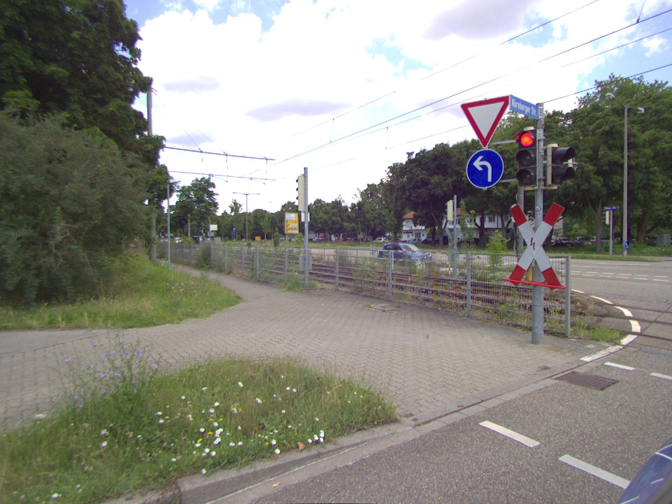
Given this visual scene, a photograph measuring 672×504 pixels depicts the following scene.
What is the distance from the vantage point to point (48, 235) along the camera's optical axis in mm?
8487

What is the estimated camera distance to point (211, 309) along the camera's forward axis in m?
8.87

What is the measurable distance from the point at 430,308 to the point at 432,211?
1879 inches

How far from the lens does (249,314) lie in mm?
8425

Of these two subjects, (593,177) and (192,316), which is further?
(593,177)

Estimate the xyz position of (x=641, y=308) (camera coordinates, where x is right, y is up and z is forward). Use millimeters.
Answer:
(6743, -1203, 9255)

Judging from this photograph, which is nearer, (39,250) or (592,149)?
(39,250)

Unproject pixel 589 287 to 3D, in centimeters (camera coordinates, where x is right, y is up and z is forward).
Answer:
(819, -110, 1350)

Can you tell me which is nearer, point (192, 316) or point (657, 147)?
point (192, 316)

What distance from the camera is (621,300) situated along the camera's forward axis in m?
10.6

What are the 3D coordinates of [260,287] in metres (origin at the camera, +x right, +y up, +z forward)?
(-2.45, -1.09, 13.52)

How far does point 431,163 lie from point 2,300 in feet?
159

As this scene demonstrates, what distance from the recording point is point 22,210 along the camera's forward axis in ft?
28.5

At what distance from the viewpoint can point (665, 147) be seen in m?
37.2

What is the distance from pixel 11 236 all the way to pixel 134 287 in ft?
11.8

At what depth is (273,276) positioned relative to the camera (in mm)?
14888

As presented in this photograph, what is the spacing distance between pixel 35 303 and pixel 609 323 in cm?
1113

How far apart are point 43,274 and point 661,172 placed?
45.1 m

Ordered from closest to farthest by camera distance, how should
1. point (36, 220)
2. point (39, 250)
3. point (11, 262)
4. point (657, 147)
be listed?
point (11, 262) < point (39, 250) < point (36, 220) < point (657, 147)

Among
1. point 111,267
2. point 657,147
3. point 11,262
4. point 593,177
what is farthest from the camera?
point 657,147

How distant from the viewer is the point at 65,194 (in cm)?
838

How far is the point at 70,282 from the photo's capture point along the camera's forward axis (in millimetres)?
8719

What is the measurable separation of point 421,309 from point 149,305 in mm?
5669
